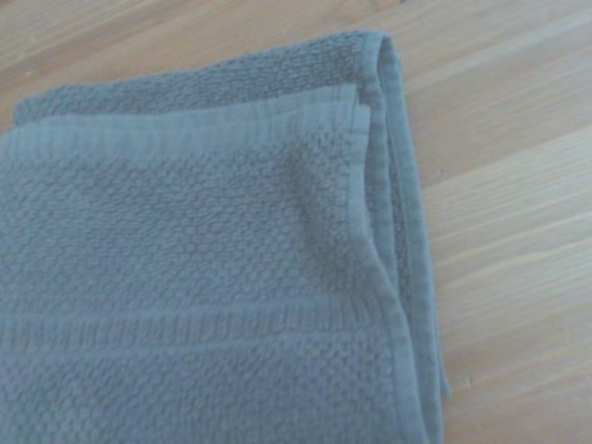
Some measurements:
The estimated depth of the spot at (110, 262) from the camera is 26.3 centimeters.
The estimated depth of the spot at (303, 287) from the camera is 23.9 centimeters.
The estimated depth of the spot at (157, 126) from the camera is 27.6 centimeters.
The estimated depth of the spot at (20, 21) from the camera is 33.8 centimeters.
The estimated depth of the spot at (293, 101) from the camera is 26.4 centimeters.
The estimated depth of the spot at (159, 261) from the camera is 26.0 centimeters.
